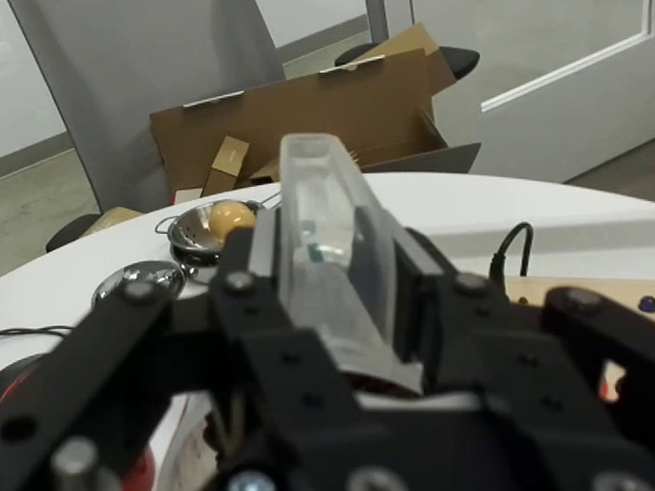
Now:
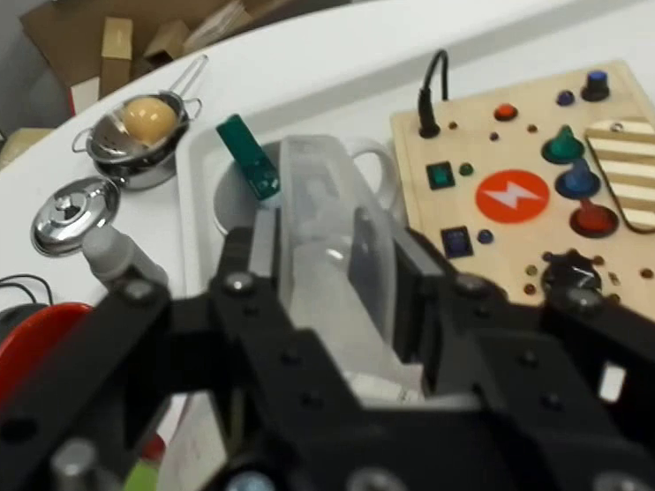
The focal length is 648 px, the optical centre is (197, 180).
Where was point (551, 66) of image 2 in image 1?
[641, 273]
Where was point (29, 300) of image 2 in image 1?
hidden
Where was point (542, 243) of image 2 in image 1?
hidden
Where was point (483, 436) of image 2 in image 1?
on the gripper
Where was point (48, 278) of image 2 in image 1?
hidden
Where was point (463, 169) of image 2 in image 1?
hidden
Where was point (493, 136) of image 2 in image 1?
hidden
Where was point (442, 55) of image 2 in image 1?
[526, 226]
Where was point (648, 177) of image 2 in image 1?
out of view
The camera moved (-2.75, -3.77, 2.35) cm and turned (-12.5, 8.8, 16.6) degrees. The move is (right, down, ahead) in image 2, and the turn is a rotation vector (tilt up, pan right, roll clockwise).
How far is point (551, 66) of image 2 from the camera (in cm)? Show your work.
Match in image 1: (641, 273)
Lens distortion: small
Corrected for the turn = (641, 273) rotated by (12.5, -8.8, -16.6) degrees = (501, 23)
Disparity in x = 501 − 551 = -50 px
Pixels from centre = 501 − 197 = 304 px
Depth = (focal length × move right − pixels from centre × move ahead) ÷ disparity = (648 × (-2.75) − 304 × 2.35) ÷ (-50) = (-1782 − 714.4) ÷ (-50) = -2496.4 ÷ (-50) = 49.9 cm
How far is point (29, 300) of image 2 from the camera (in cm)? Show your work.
Match in image 1: hidden, so can't triangulate
Depth ≈ 58.8 cm
